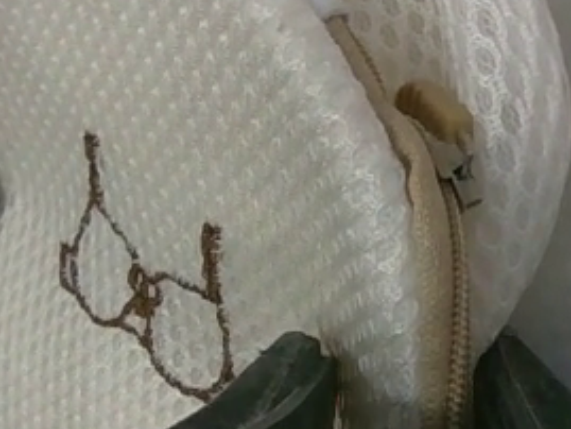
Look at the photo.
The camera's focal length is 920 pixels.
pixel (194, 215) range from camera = 16.6 cm.
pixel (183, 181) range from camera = 16.6 cm.
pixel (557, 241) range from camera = 13.8 cm.
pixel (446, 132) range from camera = 13.1 cm.
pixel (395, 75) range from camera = 14.0 cm.
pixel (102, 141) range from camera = 18.1 cm.
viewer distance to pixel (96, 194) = 18.7 cm.
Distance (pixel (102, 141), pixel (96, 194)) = 1.2 cm.
